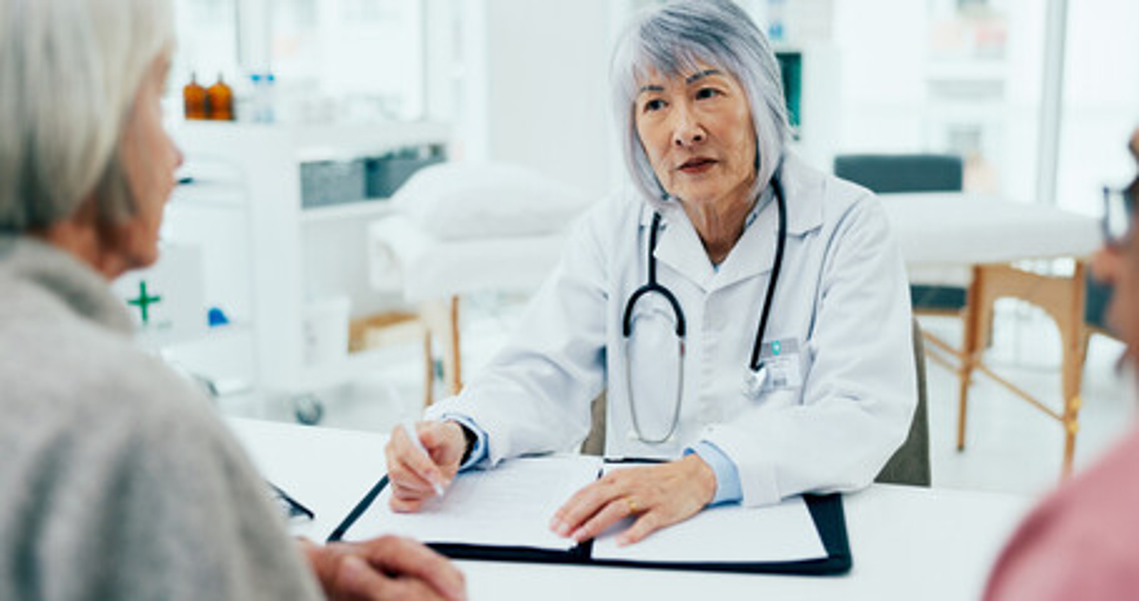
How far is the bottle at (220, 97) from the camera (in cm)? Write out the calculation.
Endpoints: (220, 74), (221, 120)
Physical size ~ 14.5 cm
Apparent size = sqrt((221 - 220)**2 + (120 - 74)**2) = 46 px
Focal length ~ 1110 px
Distance = focal length * physical size / apparent size = 1110 * 14.5 / 46 = 349.9 cm
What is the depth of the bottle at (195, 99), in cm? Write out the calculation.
Endpoints: (193, 72), (197, 120)
Physical size ~ 15.0 cm
Apparent size = sqrt((197 - 193)**2 + (120 - 72)**2) = 48 px
Distance = focal length * physical size / apparent size = 1110 * 15.0 / 48 = 346.9 cm
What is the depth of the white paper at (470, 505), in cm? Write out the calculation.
Endpoints: (331, 538), (564, 538)
Physical size ~ 25.2 cm
Apparent size = 564 - 331 = 233 px
Distance = focal length * physical size / apparent size = 1110 * 25.2 / 233 = 120.1 cm
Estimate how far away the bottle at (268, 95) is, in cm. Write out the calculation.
Endpoints: (267, 73), (267, 123)
Physical size ~ 15.2 cm
Apparent size = 123 - 73 = 50 px
Distance = focal length * physical size / apparent size = 1110 * 15.2 / 50 = 337.4 cm
